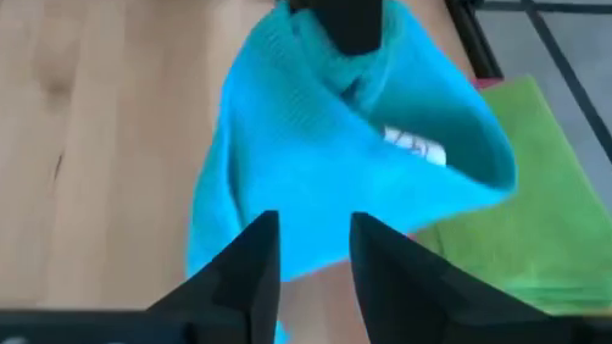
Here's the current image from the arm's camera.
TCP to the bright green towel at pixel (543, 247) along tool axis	18.1 centimetres
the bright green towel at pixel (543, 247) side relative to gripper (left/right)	right
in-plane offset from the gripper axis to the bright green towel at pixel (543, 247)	right by 21.2 centimetres, down by 11.5 centimetres
